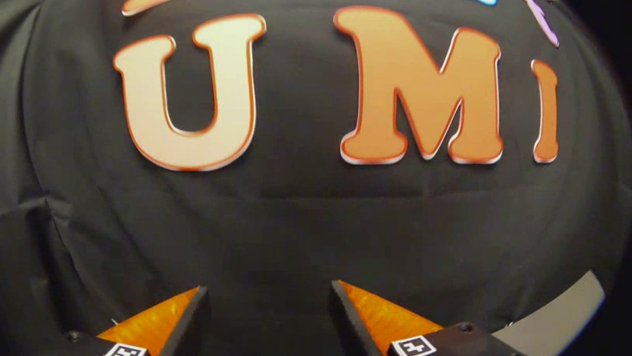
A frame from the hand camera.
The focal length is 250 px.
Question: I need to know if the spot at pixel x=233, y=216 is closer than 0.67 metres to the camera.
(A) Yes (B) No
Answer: (A)

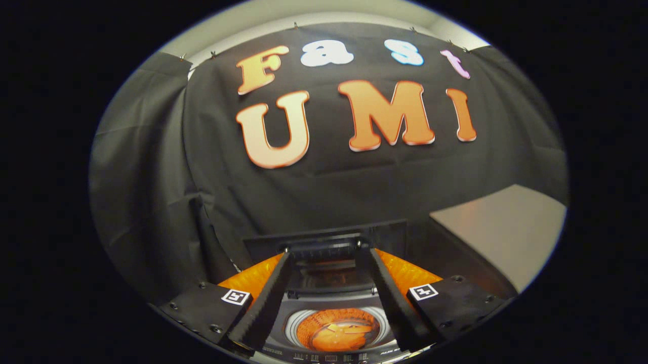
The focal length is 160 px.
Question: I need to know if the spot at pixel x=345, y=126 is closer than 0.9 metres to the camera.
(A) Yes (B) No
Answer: (A)

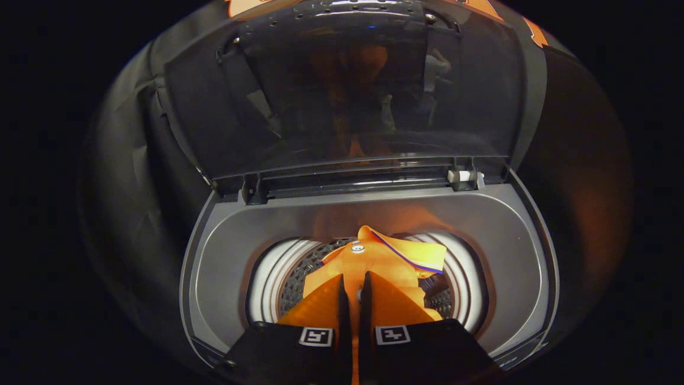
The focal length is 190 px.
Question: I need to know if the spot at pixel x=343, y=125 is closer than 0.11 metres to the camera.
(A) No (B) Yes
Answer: (A)

